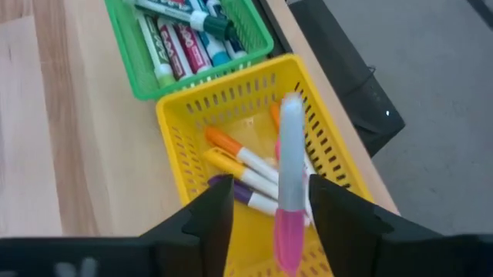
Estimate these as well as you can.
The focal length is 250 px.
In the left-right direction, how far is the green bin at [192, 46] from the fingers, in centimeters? 6.2 centimeters to the left to line up with the green bin at [192, 46].
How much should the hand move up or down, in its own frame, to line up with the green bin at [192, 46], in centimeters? The gripper's vertical error to the green bin at [192, 46], expressed in its own frame, is 5.6 centimeters up.
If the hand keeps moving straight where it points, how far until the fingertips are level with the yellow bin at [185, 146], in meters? 0.082 meters from the fingertips.
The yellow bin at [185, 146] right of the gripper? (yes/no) no
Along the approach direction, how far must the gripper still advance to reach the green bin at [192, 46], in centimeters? About 15.8 centimeters along the axis.
